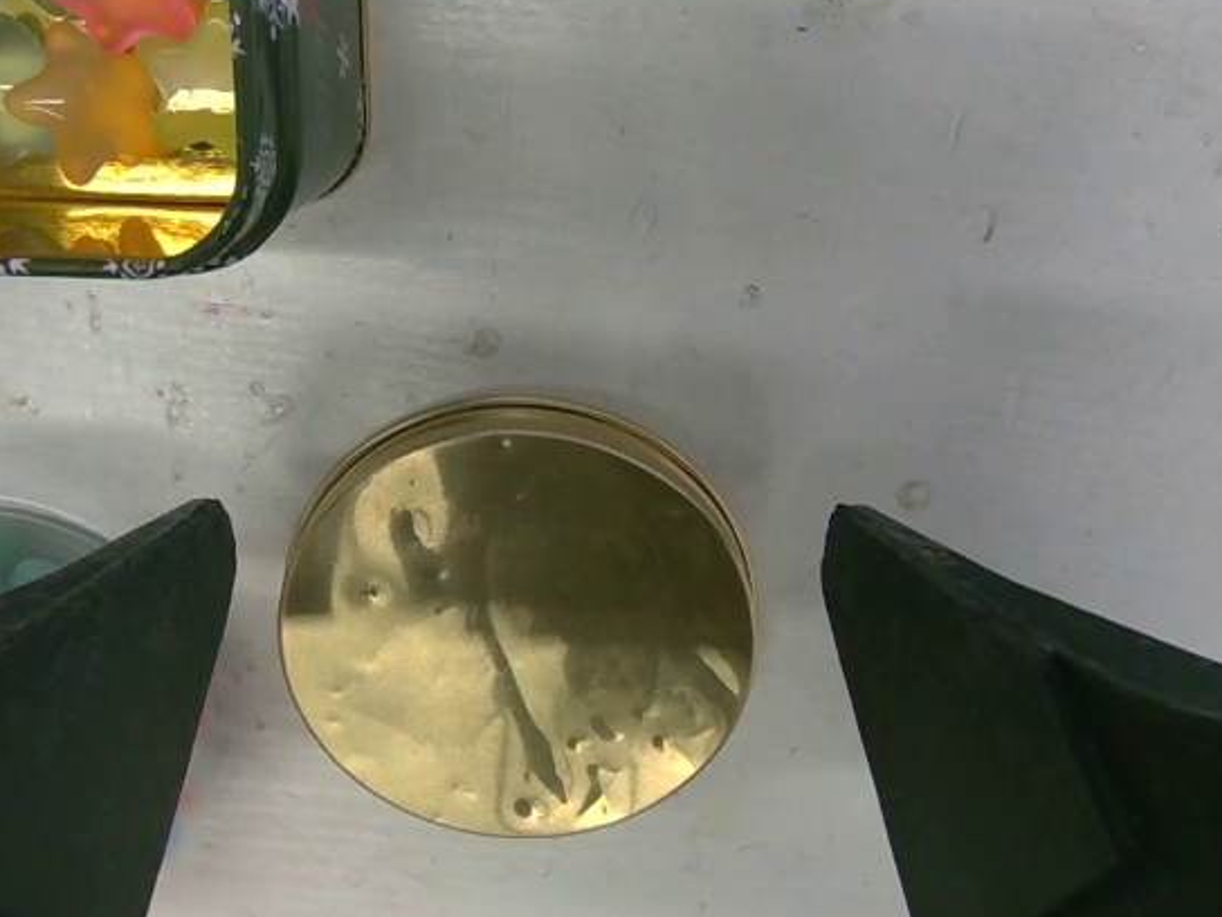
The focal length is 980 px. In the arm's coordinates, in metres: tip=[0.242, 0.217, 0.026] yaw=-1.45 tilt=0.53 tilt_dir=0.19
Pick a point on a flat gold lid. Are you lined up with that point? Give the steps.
Flat gold lid: at (517, 616)
Where the gripper would land: (528, 497)
Gap right in the image ~ -0.002 m
Gap up in the image ~ -0.022 m
Image right, in the arm's axes = (cos(yaw), sin(yaw)) = (cos(-1.45), sin(-1.45)) = (0.121, -0.993)
Image up, in the arm's axes = (-sin(yaw), cos(yaw)) = (0.993, 0.121)
Move = gap right * image right + gap up * image up = -0.002 * (0.121, -0.993) + (-0.022) * (0.993, 0.121) = (-0.022, -0.001) m
Target = tip + move = (0.242, 0.217) + (-0.022, -0.001) = (0.220, 0.216) m
Length of the move = sqrt((-0.022)**2 + (-0.001)**2) = 0.022 m
Lined up (within 0.02 m)? 0.022 >= 0.02, so no
